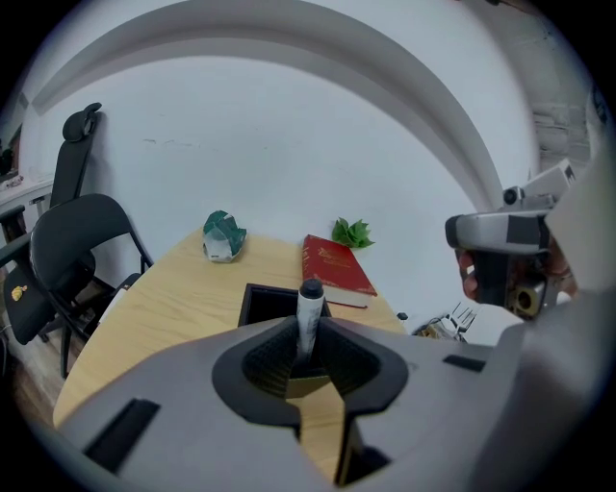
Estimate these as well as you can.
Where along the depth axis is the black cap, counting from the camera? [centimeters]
10.0 cm

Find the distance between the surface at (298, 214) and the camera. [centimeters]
51.0 cm

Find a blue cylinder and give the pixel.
not in frame

